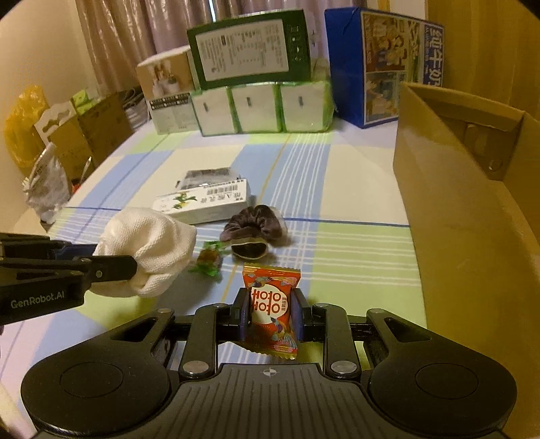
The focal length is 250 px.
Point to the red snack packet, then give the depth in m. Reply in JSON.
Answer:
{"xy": [271, 307], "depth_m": 0.136}

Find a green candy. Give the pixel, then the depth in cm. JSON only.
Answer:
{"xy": [209, 260], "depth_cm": 25.1}

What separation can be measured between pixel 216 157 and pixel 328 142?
0.189 meters

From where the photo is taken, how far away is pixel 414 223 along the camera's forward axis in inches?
9.17

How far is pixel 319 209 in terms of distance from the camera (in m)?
0.291

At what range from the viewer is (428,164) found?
0.183 metres

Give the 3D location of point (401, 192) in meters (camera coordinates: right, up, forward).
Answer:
(0.167, 0.052, 0.287)

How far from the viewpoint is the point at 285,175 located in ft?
1.132

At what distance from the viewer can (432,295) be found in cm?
17.2

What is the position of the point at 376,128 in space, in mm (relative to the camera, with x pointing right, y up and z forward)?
(200, 198, 415)

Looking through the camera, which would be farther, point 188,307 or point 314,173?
point 314,173

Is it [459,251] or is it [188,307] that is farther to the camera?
[188,307]

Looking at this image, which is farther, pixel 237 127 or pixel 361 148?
pixel 237 127

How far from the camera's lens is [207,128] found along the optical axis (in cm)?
45.9

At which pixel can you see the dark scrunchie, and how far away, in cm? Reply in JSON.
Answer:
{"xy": [253, 226], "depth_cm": 25.1}

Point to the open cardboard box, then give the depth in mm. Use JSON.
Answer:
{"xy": [472, 209], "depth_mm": 111}

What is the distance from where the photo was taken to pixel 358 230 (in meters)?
0.262

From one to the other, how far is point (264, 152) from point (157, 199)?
0.607 feet

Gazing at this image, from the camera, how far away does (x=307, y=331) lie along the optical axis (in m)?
0.095

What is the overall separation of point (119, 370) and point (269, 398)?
3.8 centimetres

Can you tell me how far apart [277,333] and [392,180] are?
0.273 metres
